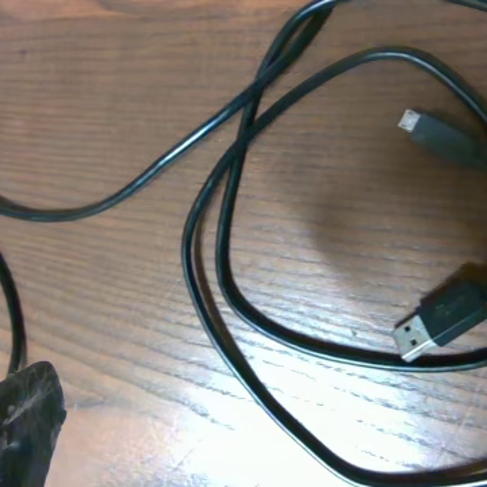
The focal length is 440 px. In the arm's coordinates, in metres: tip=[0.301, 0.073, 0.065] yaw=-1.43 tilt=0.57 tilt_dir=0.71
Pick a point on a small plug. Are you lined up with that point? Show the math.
Small plug: pixel (455, 310)
Going straight down, the gripper lands at: (336, 342)
Error right in the image ≈ 0.042 m
Error up in the image ≈ 0.015 m
Image right, in the arm's axes = (cos(yaw), sin(yaw)) = (cos(-1.43), sin(-1.43)) = (0.140, -0.990)
Image up, in the arm's axes = (-sin(yaw), cos(yaw)) = (0.990, 0.140)
Move = error right × image right + error up × image up = 0.042 × (0.140, -0.990) + 0.015 × (0.990, 0.140) = (0.021, -0.039) m
New position = tip + move = (0.301, 0.073) + (0.021, -0.039) = (0.322, 0.034) m
Length of the move = √(0.021² + (-0.039)²) = 0.044 m
Lined up (within 0.02 m)? 0.044 ≥ 0.02, so no
